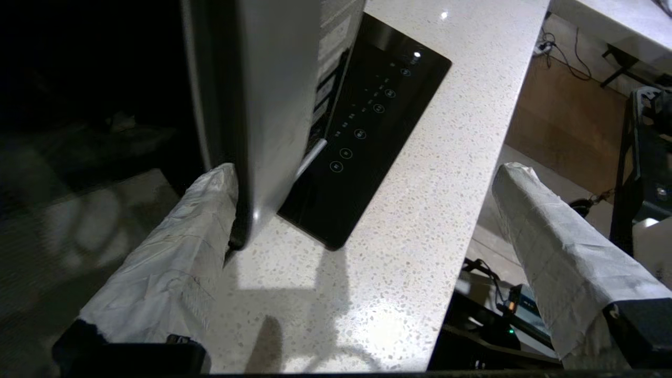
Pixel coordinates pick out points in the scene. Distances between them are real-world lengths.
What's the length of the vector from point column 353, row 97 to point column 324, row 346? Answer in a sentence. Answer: The direct distance between point column 353, row 97 and point column 324, row 346 works out to 252 mm.
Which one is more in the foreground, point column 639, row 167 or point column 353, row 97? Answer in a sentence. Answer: Looking at point column 639, row 167 and point column 353, row 97, what sits nearer the lens is point column 353, row 97.
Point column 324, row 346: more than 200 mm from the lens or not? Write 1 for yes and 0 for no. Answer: 1
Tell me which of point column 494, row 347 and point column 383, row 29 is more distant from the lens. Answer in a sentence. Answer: Between point column 494, row 347 and point column 383, row 29, the object deeper in the scene is point column 494, row 347.
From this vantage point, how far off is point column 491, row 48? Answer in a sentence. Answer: The distance between the lens and point column 491, row 48 is 492 mm.
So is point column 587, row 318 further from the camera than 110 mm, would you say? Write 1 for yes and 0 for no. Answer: 0
